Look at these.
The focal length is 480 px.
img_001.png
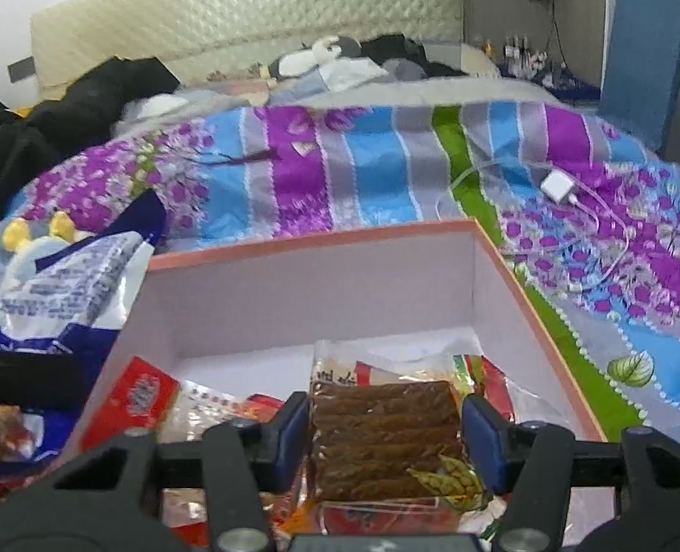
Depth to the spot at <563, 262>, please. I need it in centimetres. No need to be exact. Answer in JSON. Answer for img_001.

{"value_cm": 52}

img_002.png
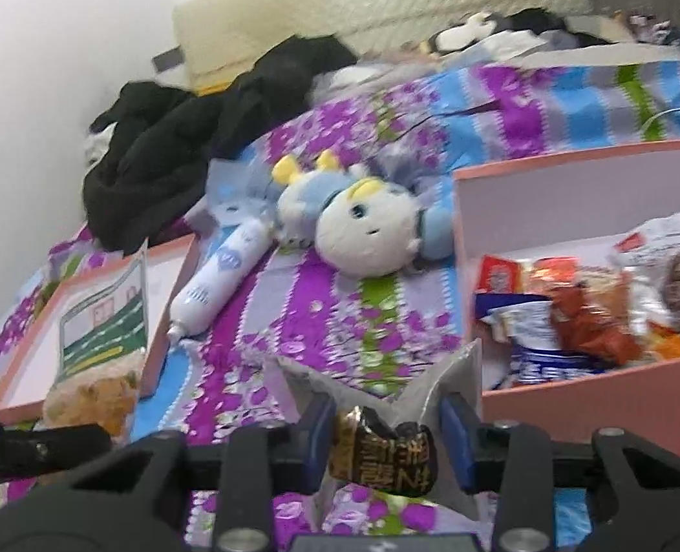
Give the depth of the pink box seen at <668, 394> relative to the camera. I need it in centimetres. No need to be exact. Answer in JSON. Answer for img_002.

{"value_cm": 23}

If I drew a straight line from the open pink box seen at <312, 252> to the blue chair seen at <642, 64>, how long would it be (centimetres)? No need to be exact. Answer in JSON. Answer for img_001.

{"value_cm": 151}

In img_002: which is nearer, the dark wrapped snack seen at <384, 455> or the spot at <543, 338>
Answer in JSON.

{"value": "dark wrapped snack seen at <384, 455>"}

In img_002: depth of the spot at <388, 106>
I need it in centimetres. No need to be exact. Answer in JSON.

{"value_cm": 83}

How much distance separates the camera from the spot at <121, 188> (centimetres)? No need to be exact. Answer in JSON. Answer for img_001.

{"value_cm": 64}

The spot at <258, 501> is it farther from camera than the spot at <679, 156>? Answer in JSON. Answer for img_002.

{"value": false}

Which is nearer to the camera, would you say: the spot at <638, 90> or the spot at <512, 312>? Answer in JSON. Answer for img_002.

{"value": "spot at <512, 312>"}

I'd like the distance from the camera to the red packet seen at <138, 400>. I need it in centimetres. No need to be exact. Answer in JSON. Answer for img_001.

{"value_cm": 33}

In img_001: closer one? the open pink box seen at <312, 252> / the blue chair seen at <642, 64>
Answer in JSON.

{"value": "open pink box"}

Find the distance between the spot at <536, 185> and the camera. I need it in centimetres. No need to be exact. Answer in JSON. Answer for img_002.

{"value_cm": 51}

